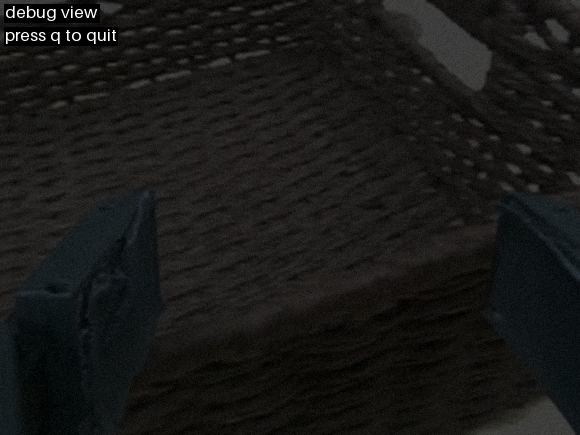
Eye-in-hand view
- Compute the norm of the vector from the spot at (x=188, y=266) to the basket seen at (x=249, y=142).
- Around 85mm
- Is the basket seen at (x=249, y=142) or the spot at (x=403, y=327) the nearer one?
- The spot at (x=403, y=327)
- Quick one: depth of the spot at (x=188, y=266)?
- Around 253mm
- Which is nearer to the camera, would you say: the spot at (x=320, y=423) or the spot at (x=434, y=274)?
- The spot at (x=434, y=274)
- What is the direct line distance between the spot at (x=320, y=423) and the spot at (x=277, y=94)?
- Around 213mm
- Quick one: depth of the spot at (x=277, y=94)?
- Around 328mm
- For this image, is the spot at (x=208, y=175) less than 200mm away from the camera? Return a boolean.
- False
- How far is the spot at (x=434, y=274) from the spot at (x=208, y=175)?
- Around 188mm
